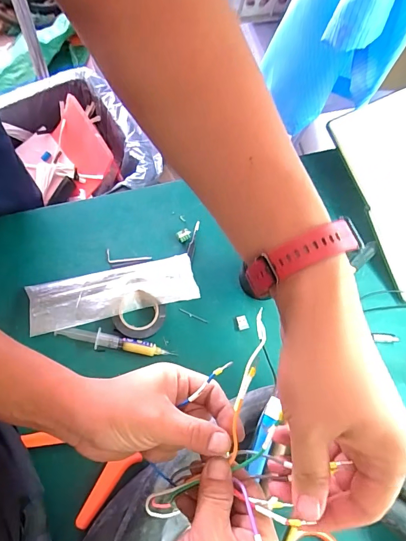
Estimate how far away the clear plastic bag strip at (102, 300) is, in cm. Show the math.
Edge pixels: (29, 311), (193, 275)
Real span ≈ 22.5 cm
Span in the image = √((193 − 29)² + (311 − 275)²) = 168 px
Focal length ≈ 360 px
Depth = focal length × real span ÷ span in the image = 360 × 22.5 ÷ 168 = 48.2 cm
